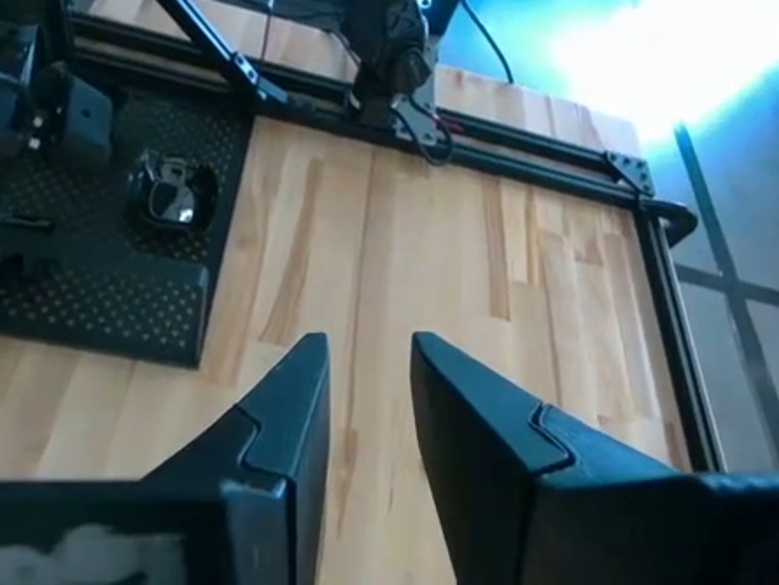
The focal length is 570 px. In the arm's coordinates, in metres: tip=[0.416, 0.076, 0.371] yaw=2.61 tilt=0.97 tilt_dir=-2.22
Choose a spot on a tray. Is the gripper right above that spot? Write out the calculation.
Tray: pixel (60, 244)
Going straight down, the gripper lands at: (253, 580)
Error right in the image ~ -0.145 m
Error up in the image ~ 0.166 m
Image right, in the arm's axes = (cos(yaw), sin(yaw)) = (cos(2.61), sin(2.61)) = (-0.862, 0.507)
Image up, in the arm's axes = (-sin(yaw), cos(yaw)) = (-0.507, -0.862)
Move = error right * image right + error up * image up = -0.145 * (-0.862, 0.507) + 0.166 * (-0.507, -0.862) = (0.041, -0.217) m
New position = tip + move = (0.416, 0.076) + (0.041, -0.217) = (0.457, -0.141) m
Length of the move = sqrt(0.041**2 + (-0.217)**2) = 0.221 m
Lined up (within 0.02 m)? 0.221 >= 0.02, so no
